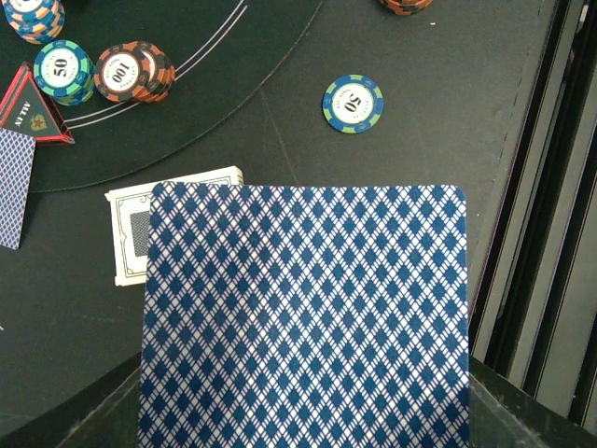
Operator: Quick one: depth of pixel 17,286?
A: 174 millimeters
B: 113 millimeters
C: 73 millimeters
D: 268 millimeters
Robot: D
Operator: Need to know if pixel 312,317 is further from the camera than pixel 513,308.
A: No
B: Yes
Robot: A
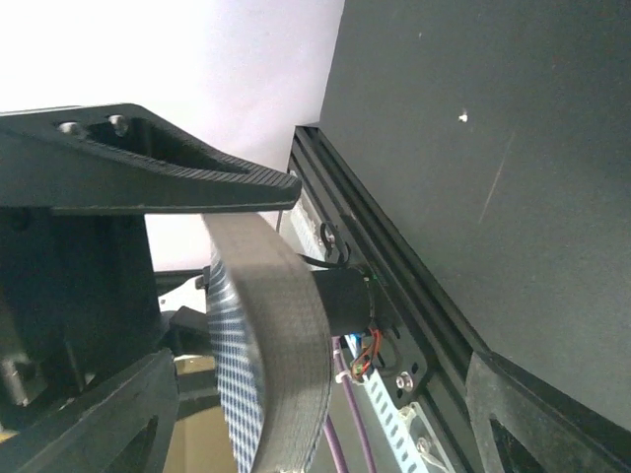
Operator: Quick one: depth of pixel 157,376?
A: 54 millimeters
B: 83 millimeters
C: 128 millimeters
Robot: B
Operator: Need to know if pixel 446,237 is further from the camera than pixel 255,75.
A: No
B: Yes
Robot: A
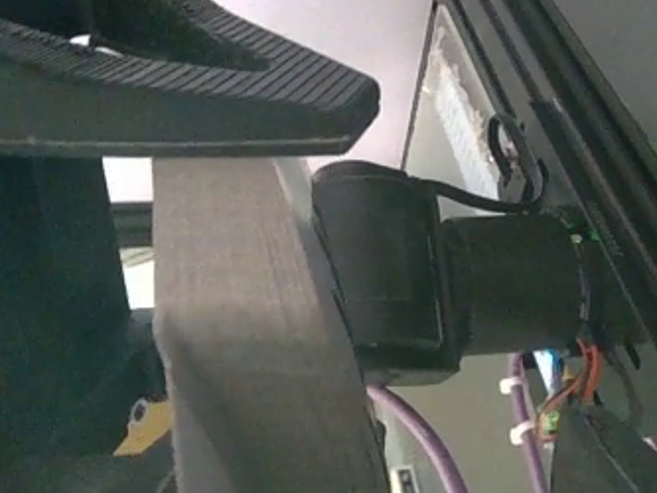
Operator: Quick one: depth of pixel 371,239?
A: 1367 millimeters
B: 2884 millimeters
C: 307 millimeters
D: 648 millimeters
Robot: C
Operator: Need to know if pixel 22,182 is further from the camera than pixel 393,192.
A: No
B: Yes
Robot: A
